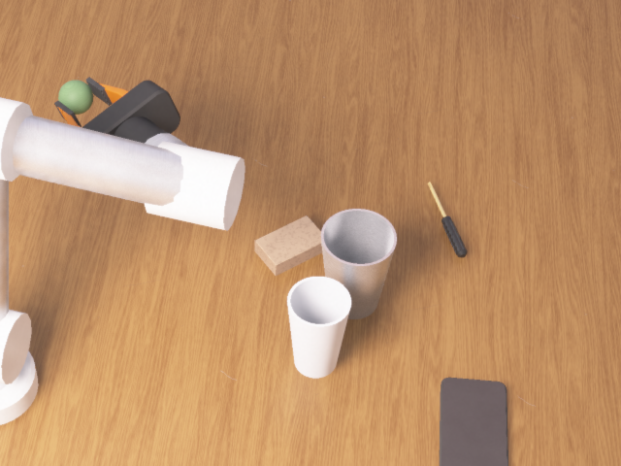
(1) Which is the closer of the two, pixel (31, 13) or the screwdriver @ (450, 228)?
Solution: the screwdriver @ (450, 228)
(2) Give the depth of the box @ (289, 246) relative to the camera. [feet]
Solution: 5.3 ft
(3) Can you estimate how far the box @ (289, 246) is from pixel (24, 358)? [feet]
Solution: 1.1 ft
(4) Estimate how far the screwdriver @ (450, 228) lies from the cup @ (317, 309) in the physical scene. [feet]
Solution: 0.8 ft
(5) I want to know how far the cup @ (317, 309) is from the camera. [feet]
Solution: 4.9 ft
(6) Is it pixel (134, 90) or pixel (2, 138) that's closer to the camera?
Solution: pixel (2, 138)
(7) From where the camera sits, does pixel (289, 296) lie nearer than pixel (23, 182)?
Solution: yes
